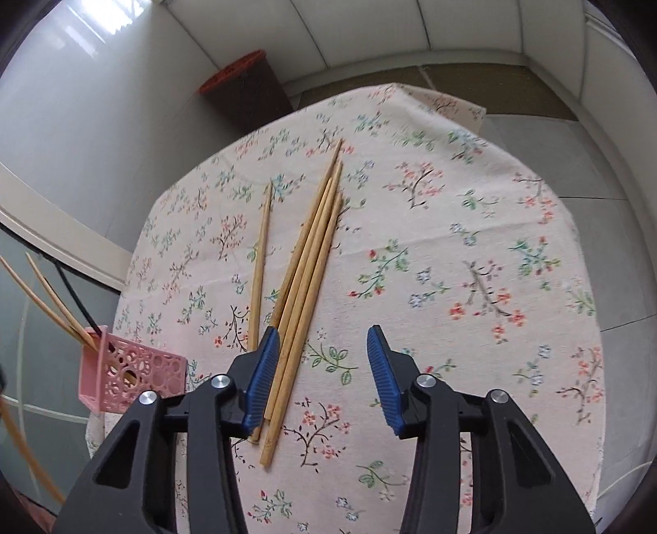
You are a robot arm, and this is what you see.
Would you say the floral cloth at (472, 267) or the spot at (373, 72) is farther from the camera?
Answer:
the spot at (373, 72)
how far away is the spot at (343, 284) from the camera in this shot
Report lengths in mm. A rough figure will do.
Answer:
191 millimetres
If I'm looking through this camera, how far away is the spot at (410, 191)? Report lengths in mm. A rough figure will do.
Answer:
200 millimetres
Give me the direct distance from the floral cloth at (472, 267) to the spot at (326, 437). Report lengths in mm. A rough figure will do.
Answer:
156 millimetres
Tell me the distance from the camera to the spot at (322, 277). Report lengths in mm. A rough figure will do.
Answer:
199 millimetres
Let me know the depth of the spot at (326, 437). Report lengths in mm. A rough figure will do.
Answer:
149 millimetres
